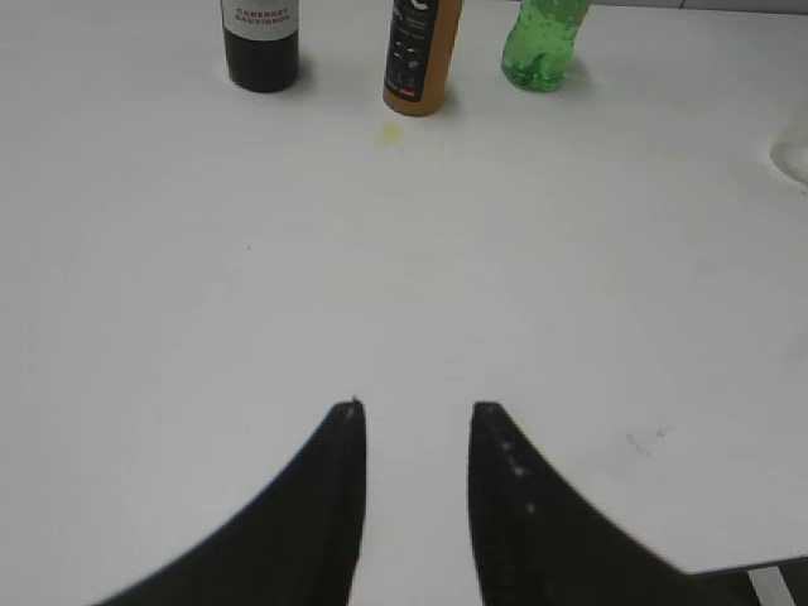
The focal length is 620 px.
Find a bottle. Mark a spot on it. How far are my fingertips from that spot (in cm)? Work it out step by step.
Where the fingertips would meet: pixel (420, 451), depth ~ 12.0 cm
Bottle: pixel (259, 28), depth ~ 47.5 cm
Forward = object depth - fingertip depth = 47.5 - 12.0 = 35.5 cm
Right of the fingertips ~ -11.6 cm
Down from the fingertips ~ -22.7 cm
Straight-line distance = sqrt(forward**2 + right**2 + down**2) = sqrt(35.5**2 + (-11.6)**2 + (-22.7)**2) = 43.7 cm
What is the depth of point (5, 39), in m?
0.539
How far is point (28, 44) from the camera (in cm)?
53.8
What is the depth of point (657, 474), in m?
0.352
